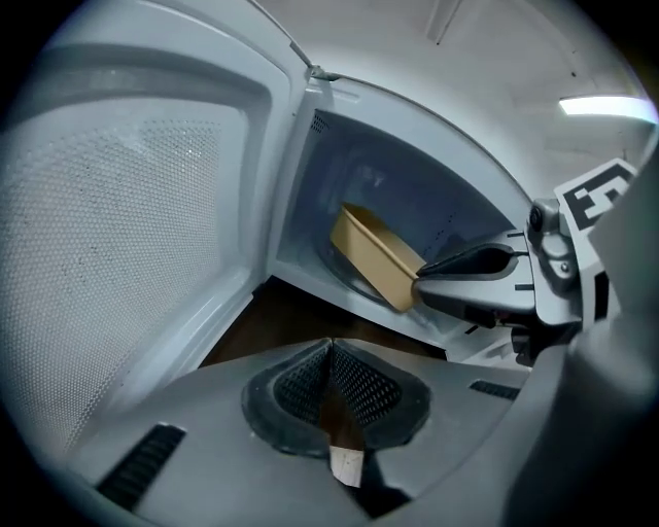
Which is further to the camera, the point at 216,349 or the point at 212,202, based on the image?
the point at 216,349

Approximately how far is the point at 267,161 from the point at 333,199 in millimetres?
291

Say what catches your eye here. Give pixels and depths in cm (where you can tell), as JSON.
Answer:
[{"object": "microwave door", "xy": [133, 236]}, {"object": "container", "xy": [377, 255], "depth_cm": 16.1}]

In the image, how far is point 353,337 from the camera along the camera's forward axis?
211mm

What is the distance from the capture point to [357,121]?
0.097 meters

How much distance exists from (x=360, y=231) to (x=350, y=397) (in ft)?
0.485

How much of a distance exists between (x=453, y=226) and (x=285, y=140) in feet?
1.299

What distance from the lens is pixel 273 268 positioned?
20.6cm

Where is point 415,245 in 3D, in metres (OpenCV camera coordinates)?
(0.227, -0.046, 0.385)

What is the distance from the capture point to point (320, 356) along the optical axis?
0.092 m

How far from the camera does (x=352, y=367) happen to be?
8.1cm

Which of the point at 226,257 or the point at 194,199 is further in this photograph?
the point at 226,257

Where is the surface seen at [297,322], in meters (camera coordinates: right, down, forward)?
(-0.045, 0.082, 0.201)

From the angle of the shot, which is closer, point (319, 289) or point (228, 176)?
point (228, 176)

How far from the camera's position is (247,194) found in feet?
0.345

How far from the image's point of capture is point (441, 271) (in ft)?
0.426

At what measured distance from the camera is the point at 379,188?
1.119 feet

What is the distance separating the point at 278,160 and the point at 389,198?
12.16 inches
